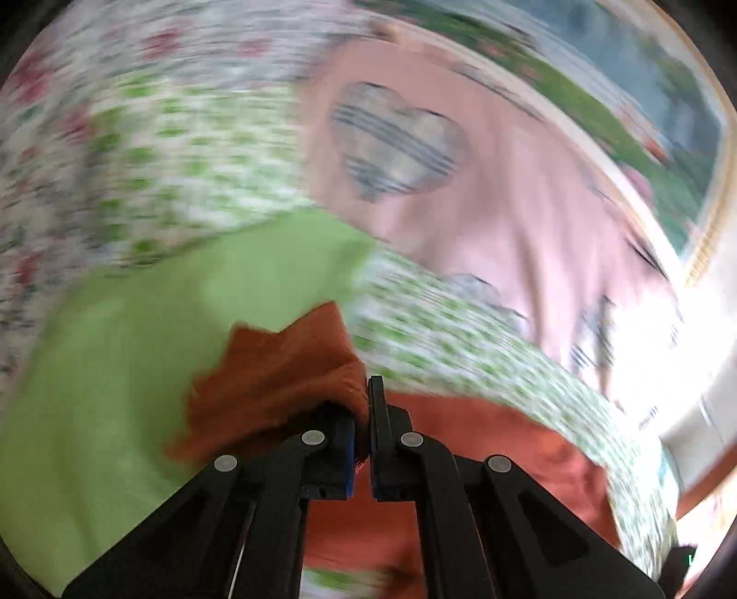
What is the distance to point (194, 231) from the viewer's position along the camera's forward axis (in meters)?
0.282

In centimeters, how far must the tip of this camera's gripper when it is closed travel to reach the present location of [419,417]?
18.3

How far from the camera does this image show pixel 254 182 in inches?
13.05

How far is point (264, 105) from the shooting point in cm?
29.7

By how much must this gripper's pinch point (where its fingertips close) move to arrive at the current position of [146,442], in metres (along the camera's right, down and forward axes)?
(-0.156, 0.061, 0.014)

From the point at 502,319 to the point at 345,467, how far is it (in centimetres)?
50.9

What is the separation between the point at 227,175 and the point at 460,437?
40.7 centimetres

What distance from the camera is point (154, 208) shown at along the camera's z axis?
22.6 centimetres

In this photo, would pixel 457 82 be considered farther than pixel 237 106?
Yes

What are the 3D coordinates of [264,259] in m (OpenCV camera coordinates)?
(-0.127, -0.065, 0.348)

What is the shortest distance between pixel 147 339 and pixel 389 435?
0.230m

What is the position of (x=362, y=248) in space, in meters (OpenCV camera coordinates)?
(-0.001, -0.098, 0.452)

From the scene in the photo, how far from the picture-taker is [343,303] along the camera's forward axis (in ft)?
1.148

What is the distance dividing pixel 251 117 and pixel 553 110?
0.668 m

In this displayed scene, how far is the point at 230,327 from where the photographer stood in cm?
26.0

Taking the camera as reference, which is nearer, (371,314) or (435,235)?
(371,314)

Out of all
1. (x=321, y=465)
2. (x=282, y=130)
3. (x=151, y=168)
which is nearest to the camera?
(x=321, y=465)

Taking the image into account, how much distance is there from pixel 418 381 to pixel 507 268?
0.887 feet

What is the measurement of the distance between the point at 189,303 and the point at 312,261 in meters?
0.183

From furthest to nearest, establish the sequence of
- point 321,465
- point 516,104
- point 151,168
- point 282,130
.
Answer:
point 516,104 → point 282,130 → point 151,168 → point 321,465

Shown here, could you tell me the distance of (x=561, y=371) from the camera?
0.511m

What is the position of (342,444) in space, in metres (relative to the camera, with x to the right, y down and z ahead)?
(-0.006, 0.041, 0.079)

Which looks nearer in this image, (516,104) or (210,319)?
(210,319)

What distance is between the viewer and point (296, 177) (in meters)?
0.400

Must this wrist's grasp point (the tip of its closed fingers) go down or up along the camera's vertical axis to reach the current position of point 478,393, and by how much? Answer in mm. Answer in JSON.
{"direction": "down", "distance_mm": 82}

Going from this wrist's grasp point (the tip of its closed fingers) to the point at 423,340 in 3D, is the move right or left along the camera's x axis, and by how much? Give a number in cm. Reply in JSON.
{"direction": "right", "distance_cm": 8.2}

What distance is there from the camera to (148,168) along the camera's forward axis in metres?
0.197
